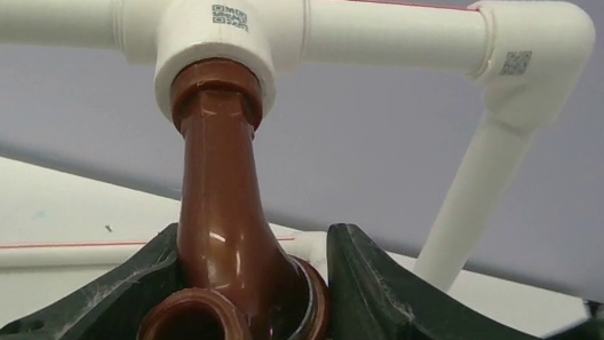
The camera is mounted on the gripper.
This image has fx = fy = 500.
Would you say the white tee socket at (x=211, y=18) is left or right of the gripper?
Answer:
left
How far is it, along the gripper's heading, from the fingertips to the white tee socket at (x=211, y=18)?
Answer:
about 0.049 m
